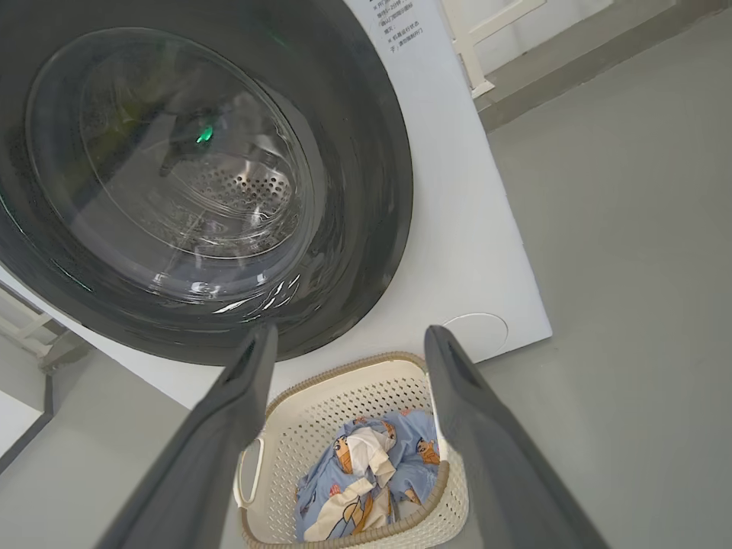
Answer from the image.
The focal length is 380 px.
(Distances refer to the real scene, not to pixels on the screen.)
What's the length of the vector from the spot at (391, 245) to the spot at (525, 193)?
56.8 centimetres.

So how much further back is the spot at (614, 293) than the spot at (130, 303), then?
12.5 centimetres.

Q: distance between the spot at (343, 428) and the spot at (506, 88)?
100.7 centimetres.

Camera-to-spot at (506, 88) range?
108.2 centimetres.

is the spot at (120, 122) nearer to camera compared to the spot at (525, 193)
Yes.

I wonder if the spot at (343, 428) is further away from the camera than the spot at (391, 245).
Yes.

